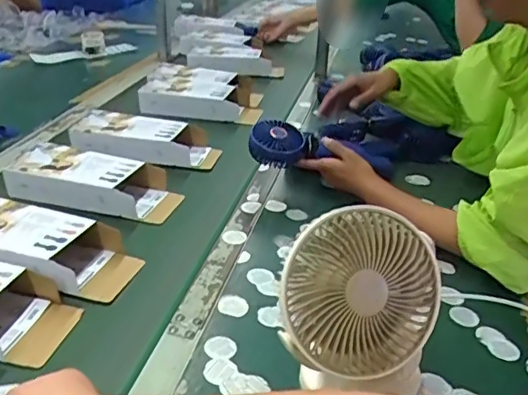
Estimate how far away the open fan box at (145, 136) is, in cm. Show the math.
Edges: (68, 130), (221, 152)
True size ~ 26.9 cm
Size in the image = sqrt((221 - 68)**2 + (152 - 130)**2) = 155 px
Focal length ~ 550 px
Depth = focal length * true size / size in the image = 550 * 26.9 / 155 = 95.5 cm
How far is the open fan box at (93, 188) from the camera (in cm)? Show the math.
Edges: (9, 166), (184, 198)
True size ~ 26.7 cm
Size in the image = sqrt((184 - 9)**2 + (198 - 166)**2) = 178 px
Depth = focal length * true size / size in the image = 550 * 26.7 / 178 = 82.5 cm
